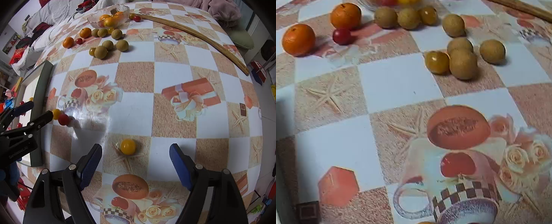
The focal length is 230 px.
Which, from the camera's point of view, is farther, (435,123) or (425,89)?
(425,89)

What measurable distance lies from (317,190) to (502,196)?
13.7cm

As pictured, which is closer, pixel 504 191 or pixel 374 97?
pixel 504 191

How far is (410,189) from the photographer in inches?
6.08

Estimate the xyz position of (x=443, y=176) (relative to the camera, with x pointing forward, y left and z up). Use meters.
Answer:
(0.161, -0.021, -0.045)

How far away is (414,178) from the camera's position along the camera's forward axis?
0.160 metres

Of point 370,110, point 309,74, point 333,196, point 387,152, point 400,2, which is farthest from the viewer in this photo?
point 400,2

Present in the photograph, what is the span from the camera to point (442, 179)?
0.159 metres

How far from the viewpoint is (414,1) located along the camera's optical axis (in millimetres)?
257

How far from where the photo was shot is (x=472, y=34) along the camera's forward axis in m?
0.261

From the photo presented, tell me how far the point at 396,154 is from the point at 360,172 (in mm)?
30

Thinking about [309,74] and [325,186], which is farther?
[309,74]

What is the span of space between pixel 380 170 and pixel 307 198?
0.193 ft

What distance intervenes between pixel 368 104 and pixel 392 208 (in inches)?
3.56

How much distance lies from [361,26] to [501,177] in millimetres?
226

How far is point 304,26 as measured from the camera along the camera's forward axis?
8.88 inches

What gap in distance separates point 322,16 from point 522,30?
26.7cm

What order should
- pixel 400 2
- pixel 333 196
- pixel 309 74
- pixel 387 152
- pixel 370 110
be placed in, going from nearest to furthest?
pixel 333 196 < pixel 387 152 < pixel 370 110 < pixel 309 74 < pixel 400 2

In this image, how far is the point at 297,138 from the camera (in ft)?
0.581

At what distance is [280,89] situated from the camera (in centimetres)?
21.1

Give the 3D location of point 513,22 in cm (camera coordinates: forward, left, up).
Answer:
(29.0, -14.0, 13.2)

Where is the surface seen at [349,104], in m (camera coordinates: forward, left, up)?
(0.197, 0.055, 0.008)

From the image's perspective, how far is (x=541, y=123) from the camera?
19.2 centimetres
